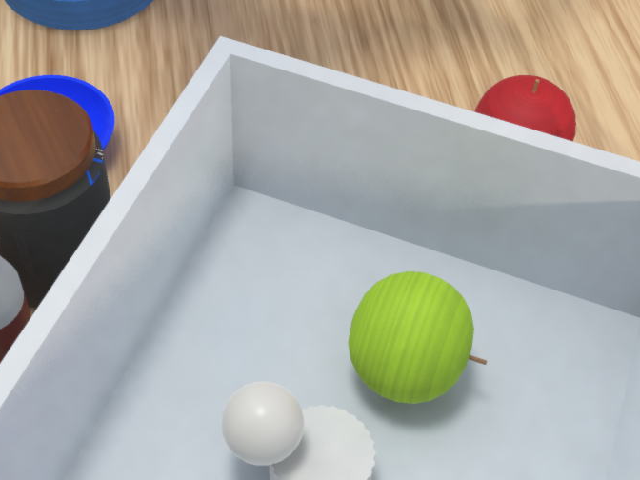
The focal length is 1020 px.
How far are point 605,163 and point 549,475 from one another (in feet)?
0.576

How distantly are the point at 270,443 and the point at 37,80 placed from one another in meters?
0.333

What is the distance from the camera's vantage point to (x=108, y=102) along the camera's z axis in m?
0.690

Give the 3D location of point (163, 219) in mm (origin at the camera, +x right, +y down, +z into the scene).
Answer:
(-88, -11, 571)

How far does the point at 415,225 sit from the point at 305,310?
0.295 feet

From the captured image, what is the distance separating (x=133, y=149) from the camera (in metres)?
0.702

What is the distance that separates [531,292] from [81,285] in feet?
0.957

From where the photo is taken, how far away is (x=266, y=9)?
2.621 ft

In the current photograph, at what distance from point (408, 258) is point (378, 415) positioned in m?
0.115

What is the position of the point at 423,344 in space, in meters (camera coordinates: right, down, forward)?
(0.055, 0.055, 0.536)

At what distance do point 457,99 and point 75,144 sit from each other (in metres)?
0.312

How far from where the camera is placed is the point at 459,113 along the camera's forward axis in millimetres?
570

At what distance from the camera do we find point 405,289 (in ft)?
1.805

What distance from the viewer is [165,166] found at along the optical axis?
1.793 feet

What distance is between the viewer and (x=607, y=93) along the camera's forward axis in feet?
2.492

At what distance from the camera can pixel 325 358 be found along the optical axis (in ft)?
1.983

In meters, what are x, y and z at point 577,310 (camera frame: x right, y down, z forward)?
(0.161, 0.044, 0.635)

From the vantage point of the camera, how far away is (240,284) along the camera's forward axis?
0.634 metres
